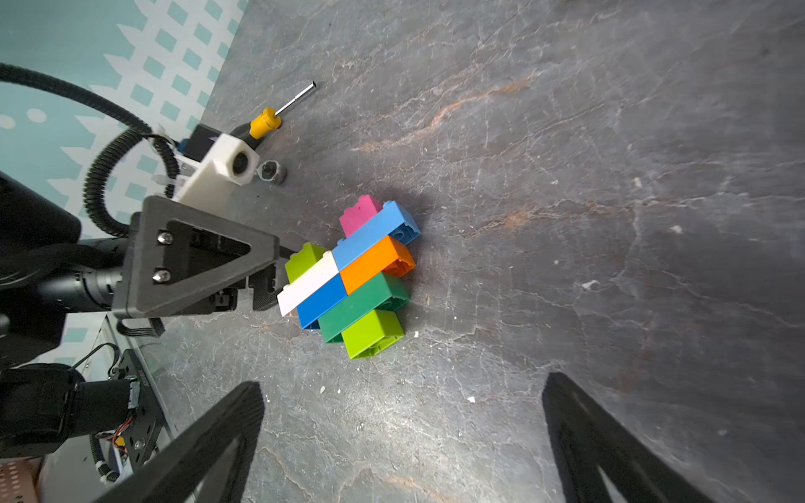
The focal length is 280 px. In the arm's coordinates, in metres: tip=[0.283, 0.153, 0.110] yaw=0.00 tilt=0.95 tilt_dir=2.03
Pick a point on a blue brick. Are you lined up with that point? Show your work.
Blue brick: at (331, 294)
Going straight down, the gripper lands at: (483, 383)
Error right in the picture ~ -0.101 m
Error up in the picture ~ 0.055 m
Picture right, in the arm's axes = (cos(yaw), sin(yaw)) = (cos(0.00), sin(0.00)) = (1.000, 0.000)
Picture up, in the arm's axes = (-sin(yaw), cos(yaw)) = (0.000, 1.000)
Move = error right * picture right + error up * picture up = -0.101 * (1.000, 0.000) + 0.055 * (0.000, 1.000) = (-0.101, 0.055) m
New position = tip + move = (0.283, 0.153) + (-0.101, 0.055) = (0.182, 0.208) m
Distance to move = sqrt((-0.101)**2 + 0.055**2) = 0.115 m
Lined up (within 0.02 m)? 0.115 >= 0.02, so no
